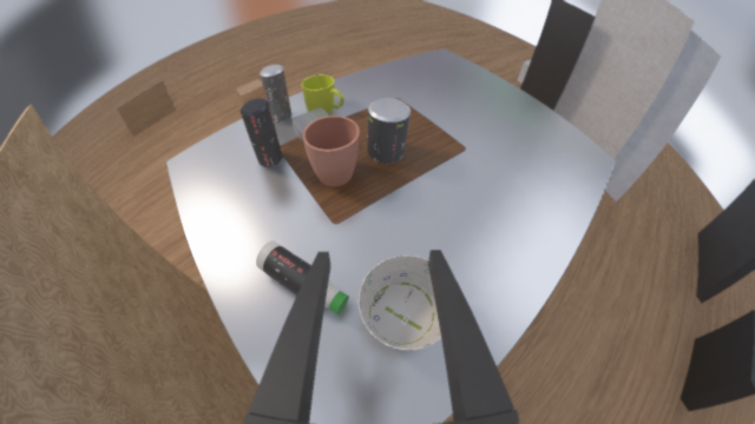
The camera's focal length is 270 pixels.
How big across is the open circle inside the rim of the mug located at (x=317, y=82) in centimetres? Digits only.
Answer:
7
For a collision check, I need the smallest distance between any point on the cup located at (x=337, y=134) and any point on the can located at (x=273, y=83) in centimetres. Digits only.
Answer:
17
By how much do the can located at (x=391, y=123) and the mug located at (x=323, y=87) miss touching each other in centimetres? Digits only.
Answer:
12
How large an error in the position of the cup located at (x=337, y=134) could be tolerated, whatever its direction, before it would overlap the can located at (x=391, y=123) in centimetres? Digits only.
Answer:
3
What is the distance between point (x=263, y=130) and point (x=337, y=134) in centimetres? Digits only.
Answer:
13
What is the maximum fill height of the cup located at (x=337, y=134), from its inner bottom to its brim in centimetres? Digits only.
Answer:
9
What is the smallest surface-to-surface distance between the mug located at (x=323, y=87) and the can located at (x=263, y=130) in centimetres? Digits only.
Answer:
14
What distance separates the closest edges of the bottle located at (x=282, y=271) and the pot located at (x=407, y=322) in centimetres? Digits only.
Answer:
2
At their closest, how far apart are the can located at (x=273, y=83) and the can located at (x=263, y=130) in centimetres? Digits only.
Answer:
10
